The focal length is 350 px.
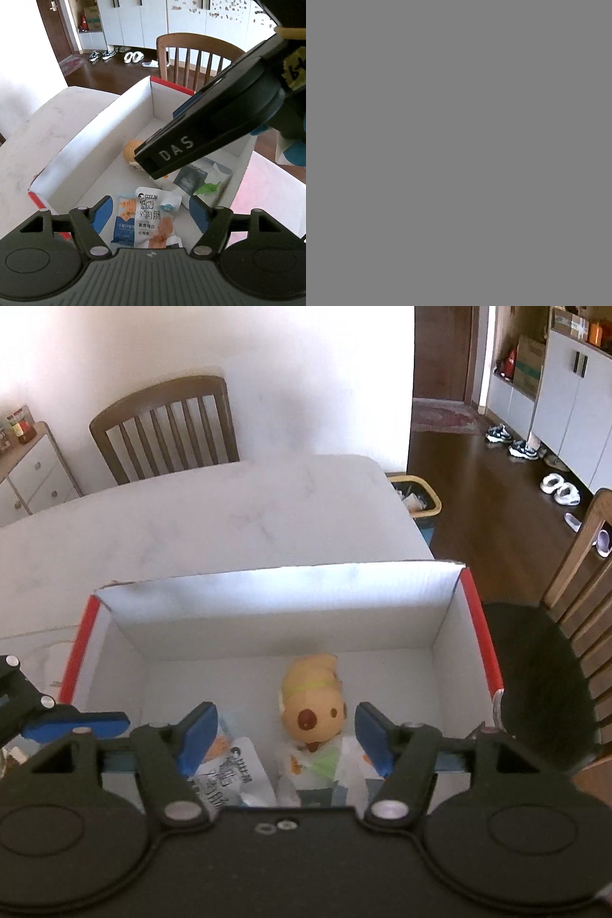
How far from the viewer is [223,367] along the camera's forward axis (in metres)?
0.900

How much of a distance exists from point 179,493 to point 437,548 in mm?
1245

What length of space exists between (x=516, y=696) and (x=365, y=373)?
1.041 meters

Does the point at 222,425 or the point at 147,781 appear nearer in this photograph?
the point at 147,781

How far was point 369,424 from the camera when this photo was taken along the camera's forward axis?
1.118 m

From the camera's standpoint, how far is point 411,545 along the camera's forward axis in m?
0.396

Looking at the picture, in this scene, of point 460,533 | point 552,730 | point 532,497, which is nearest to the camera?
point 552,730

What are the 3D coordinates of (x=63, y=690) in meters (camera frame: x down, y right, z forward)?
(0.052, -0.166, 0.194)

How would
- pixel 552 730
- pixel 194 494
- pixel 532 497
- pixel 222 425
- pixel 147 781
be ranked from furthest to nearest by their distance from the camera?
pixel 532 497, pixel 222 425, pixel 552 730, pixel 194 494, pixel 147 781

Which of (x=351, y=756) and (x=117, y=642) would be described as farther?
(x=117, y=642)

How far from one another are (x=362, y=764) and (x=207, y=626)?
0.531 feet

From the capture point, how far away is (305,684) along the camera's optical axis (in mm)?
245

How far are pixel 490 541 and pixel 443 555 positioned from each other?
286 mm

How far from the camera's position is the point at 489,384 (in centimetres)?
208.4

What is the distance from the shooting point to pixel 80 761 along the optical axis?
6.1 cm

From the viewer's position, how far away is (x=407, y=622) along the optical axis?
0.919 feet

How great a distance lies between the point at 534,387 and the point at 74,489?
2.678m

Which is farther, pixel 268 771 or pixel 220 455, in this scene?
pixel 220 455

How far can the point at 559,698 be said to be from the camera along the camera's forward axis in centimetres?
57.7

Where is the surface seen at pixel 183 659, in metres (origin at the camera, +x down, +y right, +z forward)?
(0.045, -0.116, 0.318)

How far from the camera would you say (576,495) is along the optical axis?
1.528 metres

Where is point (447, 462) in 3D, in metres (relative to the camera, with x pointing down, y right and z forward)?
(-0.910, 0.866, 1.878)

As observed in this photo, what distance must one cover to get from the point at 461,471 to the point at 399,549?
181.5 centimetres
